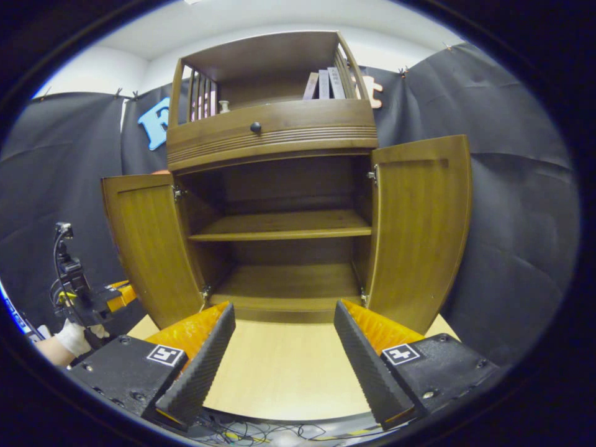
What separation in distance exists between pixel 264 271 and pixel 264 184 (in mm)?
414

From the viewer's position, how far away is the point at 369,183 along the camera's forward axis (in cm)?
46.9

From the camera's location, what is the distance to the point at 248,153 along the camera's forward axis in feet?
1.351

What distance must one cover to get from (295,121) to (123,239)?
0.468 meters

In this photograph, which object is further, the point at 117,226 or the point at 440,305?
the point at 117,226

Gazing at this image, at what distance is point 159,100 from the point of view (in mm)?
651

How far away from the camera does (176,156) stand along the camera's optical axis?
41.9 centimetres

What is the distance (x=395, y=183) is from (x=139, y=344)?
0.413 metres

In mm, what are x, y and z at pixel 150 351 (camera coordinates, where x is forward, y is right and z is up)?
(54, -68, -69)

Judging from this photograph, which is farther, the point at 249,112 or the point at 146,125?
the point at 146,125

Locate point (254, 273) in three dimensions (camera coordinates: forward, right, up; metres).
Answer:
(0.788, -0.182, -0.239)

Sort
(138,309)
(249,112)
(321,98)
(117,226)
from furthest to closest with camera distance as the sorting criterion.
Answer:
(138,309)
(321,98)
(249,112)
(117,226)

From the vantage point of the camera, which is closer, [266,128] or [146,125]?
[266,128]

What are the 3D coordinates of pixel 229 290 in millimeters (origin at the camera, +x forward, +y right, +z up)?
(663, -253, -283)

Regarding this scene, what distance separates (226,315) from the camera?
0.121 m

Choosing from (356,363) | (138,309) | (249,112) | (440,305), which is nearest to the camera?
(356,363)

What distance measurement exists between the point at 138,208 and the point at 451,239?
0.562 metres

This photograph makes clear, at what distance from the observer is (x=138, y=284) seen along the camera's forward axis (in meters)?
0.299

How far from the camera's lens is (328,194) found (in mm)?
773

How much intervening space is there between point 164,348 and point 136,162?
3.501 feet

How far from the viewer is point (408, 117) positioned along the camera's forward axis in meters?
0.903

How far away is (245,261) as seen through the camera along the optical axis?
0.861m

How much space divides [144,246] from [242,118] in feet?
1.326
